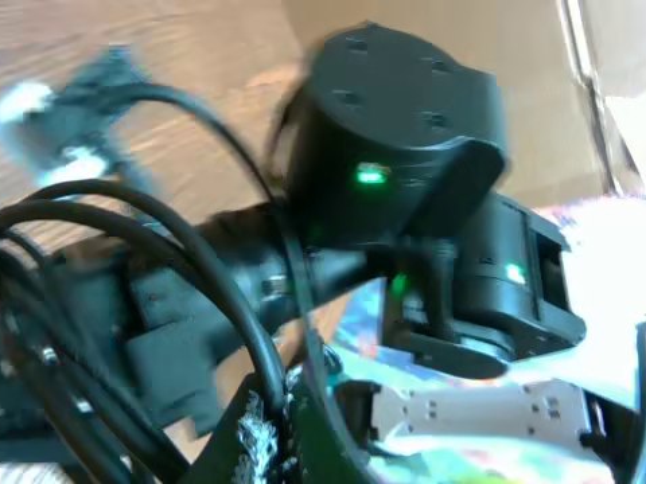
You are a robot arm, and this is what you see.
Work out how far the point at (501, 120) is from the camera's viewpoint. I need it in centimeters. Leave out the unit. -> 14.4
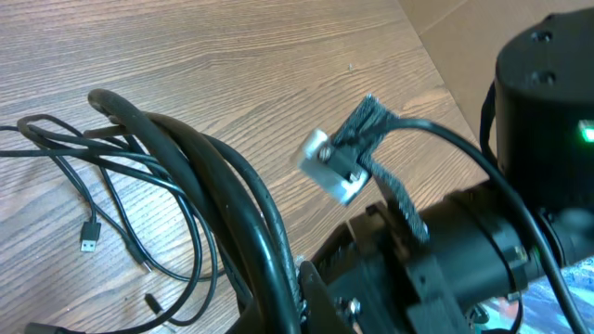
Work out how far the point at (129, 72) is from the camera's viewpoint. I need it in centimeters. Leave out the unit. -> 38.8
